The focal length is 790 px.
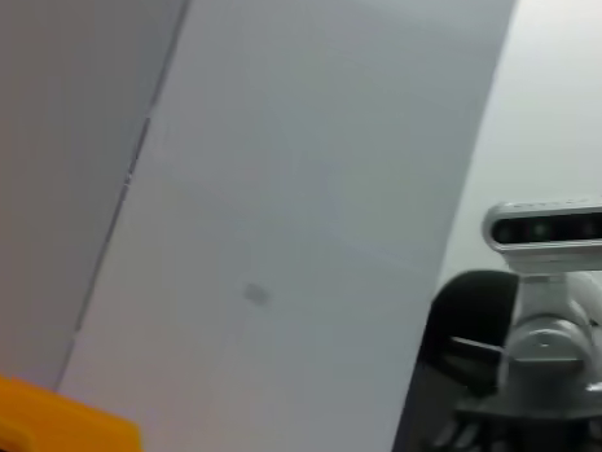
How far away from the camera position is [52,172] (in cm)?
82.1

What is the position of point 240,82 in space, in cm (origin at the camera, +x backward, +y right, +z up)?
(-97.4, -7.5, 17.7)

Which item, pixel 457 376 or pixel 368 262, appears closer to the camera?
pixel 368 262

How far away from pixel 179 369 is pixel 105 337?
9.7cm

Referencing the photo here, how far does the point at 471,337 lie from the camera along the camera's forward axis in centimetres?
191.5

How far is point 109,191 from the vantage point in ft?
3.044

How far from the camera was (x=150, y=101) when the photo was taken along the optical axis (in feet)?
3.150

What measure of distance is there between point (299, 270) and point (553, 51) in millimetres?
1997

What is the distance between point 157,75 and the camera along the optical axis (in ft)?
3.136

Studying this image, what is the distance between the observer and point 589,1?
2640 mm

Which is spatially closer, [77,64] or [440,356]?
[77,64]

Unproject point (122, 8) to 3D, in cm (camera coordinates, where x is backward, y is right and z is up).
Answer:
(-85.5, -19.0, 23.2)

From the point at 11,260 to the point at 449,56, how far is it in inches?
21.25

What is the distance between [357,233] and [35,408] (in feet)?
1.315

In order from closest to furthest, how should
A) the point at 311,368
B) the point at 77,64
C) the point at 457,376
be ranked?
the point at 77,64 → the point at 311,368 → the point at 457,376

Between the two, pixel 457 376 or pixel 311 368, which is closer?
pixel 311 368

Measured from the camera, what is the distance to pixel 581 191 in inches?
97.79

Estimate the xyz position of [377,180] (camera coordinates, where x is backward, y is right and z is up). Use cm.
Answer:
(-93.2, 9.1, 5.4)

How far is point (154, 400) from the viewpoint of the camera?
93.2 cm

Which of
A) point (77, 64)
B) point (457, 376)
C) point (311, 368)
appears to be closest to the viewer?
point (77, 64)

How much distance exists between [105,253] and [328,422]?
33.3cm

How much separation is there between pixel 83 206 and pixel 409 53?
0.419m

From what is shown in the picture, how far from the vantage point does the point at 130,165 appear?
3.133 feet
